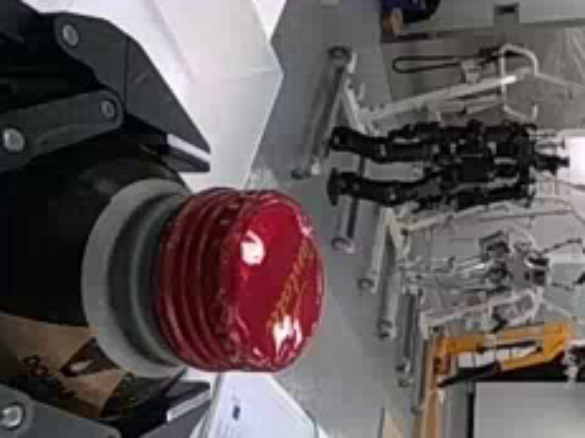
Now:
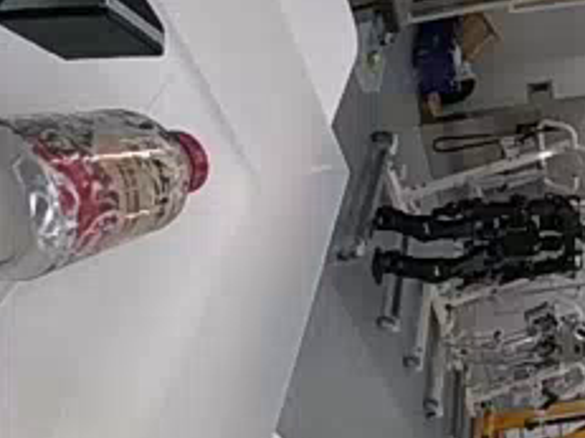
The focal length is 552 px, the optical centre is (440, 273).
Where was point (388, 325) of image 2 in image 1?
[343, 246]
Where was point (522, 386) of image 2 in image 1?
[474, 311]
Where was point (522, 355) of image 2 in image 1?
[475, 281]
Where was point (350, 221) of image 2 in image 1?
[304, 140]
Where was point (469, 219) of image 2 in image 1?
[426, 142]
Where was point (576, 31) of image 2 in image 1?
out of view
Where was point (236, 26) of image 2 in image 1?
out of view
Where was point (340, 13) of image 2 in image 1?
out of view
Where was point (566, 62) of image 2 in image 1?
out of view
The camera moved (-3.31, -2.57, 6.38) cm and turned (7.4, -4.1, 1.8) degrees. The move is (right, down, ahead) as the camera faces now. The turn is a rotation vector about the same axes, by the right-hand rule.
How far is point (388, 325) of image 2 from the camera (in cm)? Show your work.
Same point in image 1: (343, 246)
Lens distortion: small
Without the rotation = (343, 246) rotated by (-7.4, 4.1, -1.8) degrees = (383, 320)
Parallax in x = 383 - 388 = -5 px, too small to triangulate
Depth by eye ~ 331.9 cm
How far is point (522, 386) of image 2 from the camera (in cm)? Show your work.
Same point in image 1: (474, 311)
Lens distortion: small
Without the rotation = (474, 311) rotated by (-7.4, 4.1, -1.8) degrees = (517, 382)
Parallax in x = 517 - 522 = -5 px, too small to triangulate
Depth by eye ~ 506.1 cm
